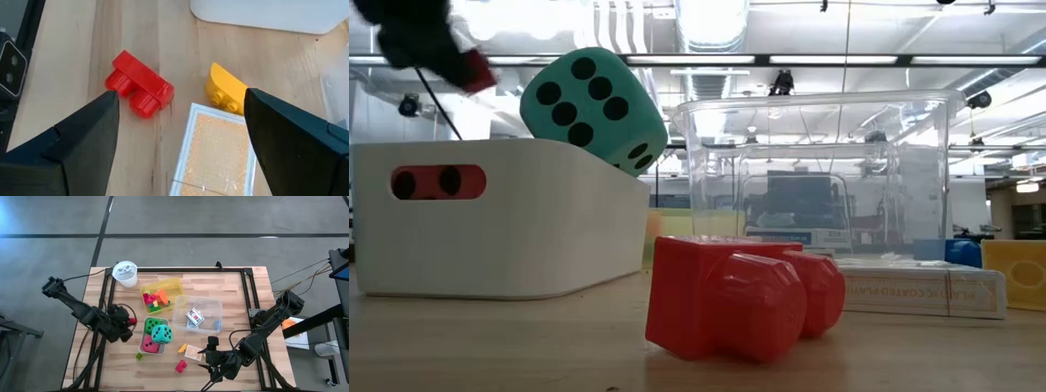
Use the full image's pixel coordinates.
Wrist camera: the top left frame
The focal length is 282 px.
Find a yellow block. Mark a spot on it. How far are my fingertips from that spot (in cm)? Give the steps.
Where the fingertips would meet: pixel (188, 105), depth ~ 10.9 cm
Yellow block: pixel (225, 86), depth ~ 26.2 cm
Forward = object depth - fingertip depth = 26.2 - 10.9 = 15.3 cm
Right of the fingertips ~ 4.9 cm
Down from the fingertips ~ 0.9 cm
Distance = sqrt(forward**2 + right**2 + down**2) = sqrt(15.3**2 + 4.9**2 + 0.9**2) = 16.1 cm
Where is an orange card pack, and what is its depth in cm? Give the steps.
Position in the image: (214, 156)
Edge pixels: (179, 154), (255, 173)
Size in the image = sqrt((255 - 179)**2 + (173 - 154)**2) = 78 px
Actual size ~ 6.6 cm
Depth = focal length * actual size / size in the image = 282 * 6.6 / 78 = 23.9 cm
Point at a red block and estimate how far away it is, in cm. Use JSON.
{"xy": [139, 83], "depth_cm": 25.8}
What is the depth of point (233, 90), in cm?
26.1
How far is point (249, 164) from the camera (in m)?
0.240
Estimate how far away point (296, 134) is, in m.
0.073
